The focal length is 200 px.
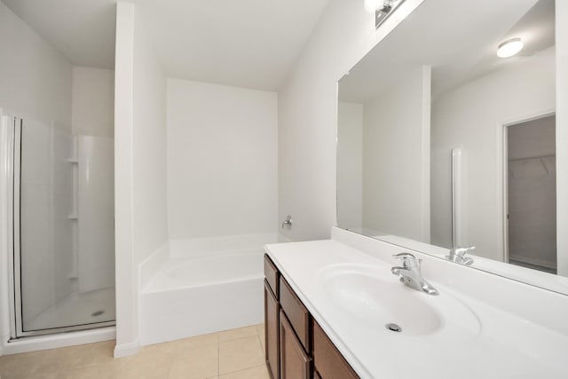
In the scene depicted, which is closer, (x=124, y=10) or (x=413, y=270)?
(x=413, y=270)

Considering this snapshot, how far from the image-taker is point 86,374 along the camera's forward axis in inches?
50.6

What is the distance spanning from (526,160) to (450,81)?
37 cm

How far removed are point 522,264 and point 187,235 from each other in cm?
271

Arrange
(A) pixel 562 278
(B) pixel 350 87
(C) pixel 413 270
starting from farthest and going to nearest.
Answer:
(B) pixel 350 87
(C) pixel 413 270
(A) pixel 562 278

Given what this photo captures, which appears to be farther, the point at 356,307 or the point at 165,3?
the point at 165,3

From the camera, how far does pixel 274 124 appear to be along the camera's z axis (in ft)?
9.32

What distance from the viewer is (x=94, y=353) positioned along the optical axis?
4.73 feet

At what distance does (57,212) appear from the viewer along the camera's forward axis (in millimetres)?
1954

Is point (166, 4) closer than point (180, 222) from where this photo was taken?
Yes

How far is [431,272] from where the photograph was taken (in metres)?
0.76

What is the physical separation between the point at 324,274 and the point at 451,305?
1.38ft

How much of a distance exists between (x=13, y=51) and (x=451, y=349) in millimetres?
3006

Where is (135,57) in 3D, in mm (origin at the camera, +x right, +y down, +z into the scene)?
(-1091, -971, 1492)

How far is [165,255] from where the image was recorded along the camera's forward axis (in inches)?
88.7

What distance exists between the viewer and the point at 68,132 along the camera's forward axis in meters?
2.13

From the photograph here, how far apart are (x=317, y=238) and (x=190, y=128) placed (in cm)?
202

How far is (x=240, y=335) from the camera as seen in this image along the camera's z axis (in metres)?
1.64

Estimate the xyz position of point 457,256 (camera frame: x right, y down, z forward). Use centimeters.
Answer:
(60, 23, 70)

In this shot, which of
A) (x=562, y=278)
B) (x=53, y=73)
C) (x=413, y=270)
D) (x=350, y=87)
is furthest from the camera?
(x=53, y=73)

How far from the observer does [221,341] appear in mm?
1577

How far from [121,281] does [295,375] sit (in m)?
1.37

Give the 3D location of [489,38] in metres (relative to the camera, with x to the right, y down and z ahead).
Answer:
(0.65, -0.48, 0.65)
